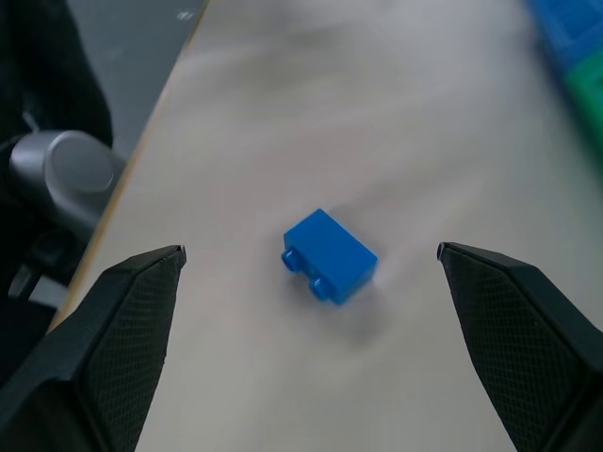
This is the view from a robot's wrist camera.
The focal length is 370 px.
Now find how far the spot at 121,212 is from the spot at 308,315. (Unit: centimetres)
10.3cm.
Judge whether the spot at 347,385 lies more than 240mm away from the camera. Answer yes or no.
No.
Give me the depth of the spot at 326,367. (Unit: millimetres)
132mm.
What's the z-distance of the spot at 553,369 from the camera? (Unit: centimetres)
6.1cm.
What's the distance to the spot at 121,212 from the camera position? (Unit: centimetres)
17.8cm.
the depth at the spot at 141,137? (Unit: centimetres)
20.6cm.
